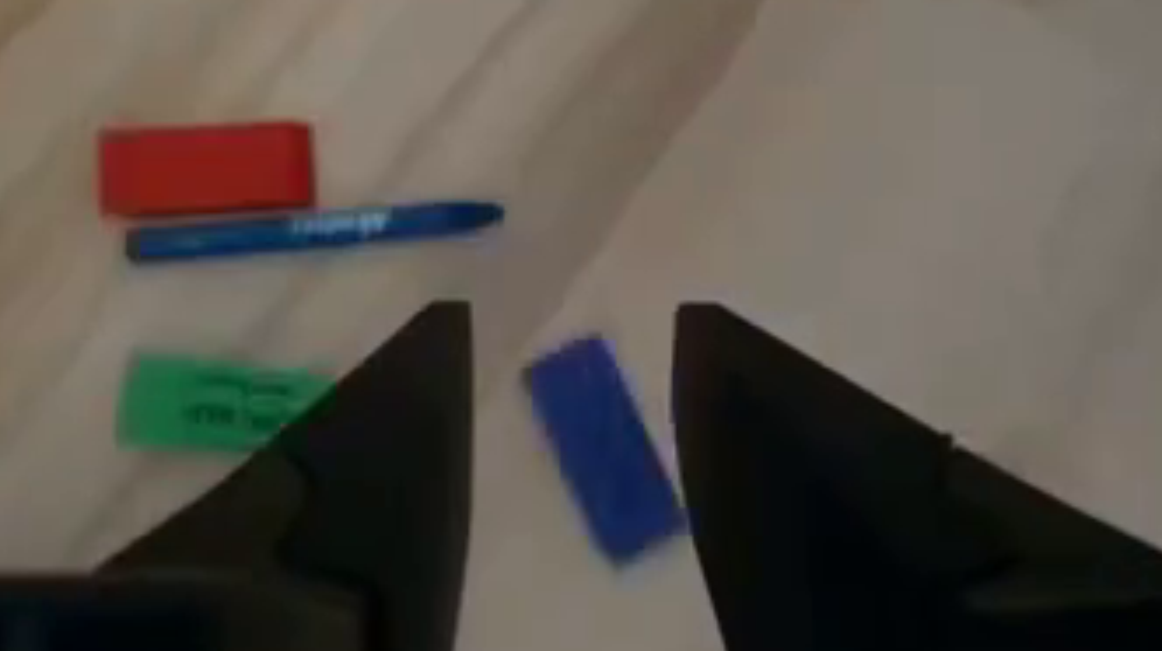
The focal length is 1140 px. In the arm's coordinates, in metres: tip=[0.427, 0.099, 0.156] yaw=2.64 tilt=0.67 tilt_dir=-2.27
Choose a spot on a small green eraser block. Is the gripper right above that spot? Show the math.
Small green eraser block: pixel (218, 400)
Going straight down, the gripper lands at: (424, 458)
Gap right in the picture ≈ -0.047 m
Gap up in the picture ≈ 0.012 m
Picture right, in the arm's axes = (cos(yaw), sin(yaw)) = (cos(2.64), sin(2.64)) = (-0.877, 0.481)
Picture up, in the arm's axes = (-sin(yaw), cos(yaw)) = (-0.481, -0.877)
Move = gap right * picture right + gap up * picture up = -0.047 * (-0.877, 0.481) + 0.012 * (-0.481, -0.877) = (0.035, -0.033) m
Goal = tip + move = (0.427, 0.099) + (0.035, -0.033) = (0.462, 0.066) m
Length of the move = sqrt(0.035^2 + (-0.033)^2) = 0.048 m
Lined up (within 0.02 m)? 0.048 >= 0.02, so no
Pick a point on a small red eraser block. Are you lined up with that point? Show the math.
Small red eraser block: pixel (208, 173)
Going straight down, the gripper lands at: (424, 458)
Gap right in the picture ≈ -0.053 m
Gap up in the picture ≈ 0.065 m
Picture right, in the arm's axes = (cos(yaw), sin(yaw)) = (cos(2.64), sin(2.64)) = (-0.877, 0.481)
Picture up, in the arm's axes = (-sin(yaw), cos(yaw)) = (-0.481, -0.877)
Move = gap right * picture right + gap up * picture up = -0.053 * (-0.877, 0.481) + 0.065 * (-0.481, -0.877) = (0.015, -0.082) m
Goal = tip + move = (0.427, 0.099) + (0.015, -0.082) = (0.442, 0.017) m
Length of the move = sqrt(0.015^2 + (-0.082)^2) = 0.083 m
Lined up (within 0.02 m)? 0.083 >= 0.02, so no
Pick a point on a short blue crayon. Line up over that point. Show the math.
Short blue crayon: pixel (309, 232)
Going straight down, the gripper lands at: (424, 458)
Gap right in the picture ≈ -0.028 m
Gap up in the picture ≈ 0.051 m
Picture right, in the arm's axes = (cos(yaw), sin(yaw)) = (cos(2.64), sin(2.64)) = (-0.877, 0.481)
Picture up, in the arm's axes = (-sin(yaw), cos(yaw)) = (-0.481, -0.877)
Move = gap right * picture right + gap up * picture up = -0.028 * (-0.877, 0.481) + 0.051 * (-0.481, -0.877) = (0.000, -0.058) m
Goal = tip + move = (0.427, 0.099) + (0.000, -0.058) = (0.427, 0.041) m
Length of the move = sqrt(0.000^2 + (-0.058)^2) = 0.058 m
Lined up already (within 0.02 m)? 0.058 >= 0.02, so no
